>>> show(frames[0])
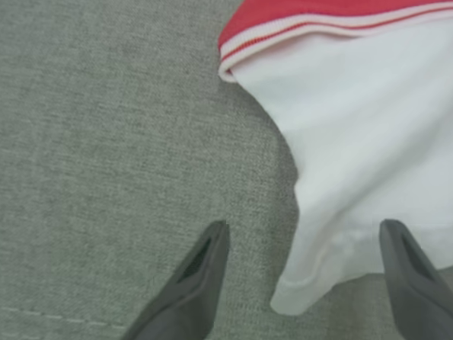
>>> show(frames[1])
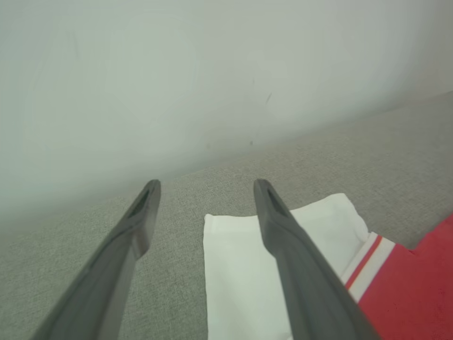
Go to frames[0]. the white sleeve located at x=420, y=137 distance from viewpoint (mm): 109
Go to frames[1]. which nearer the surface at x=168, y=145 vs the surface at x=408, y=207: surface at x=408, y=207
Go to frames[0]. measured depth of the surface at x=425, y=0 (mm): 128
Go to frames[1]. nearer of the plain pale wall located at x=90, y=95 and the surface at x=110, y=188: plain pale wall located at x=90, y=95
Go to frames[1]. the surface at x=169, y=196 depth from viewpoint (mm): 258
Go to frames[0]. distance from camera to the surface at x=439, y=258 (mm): 109
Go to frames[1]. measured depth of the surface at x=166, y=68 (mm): 321
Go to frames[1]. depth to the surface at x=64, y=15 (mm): 237
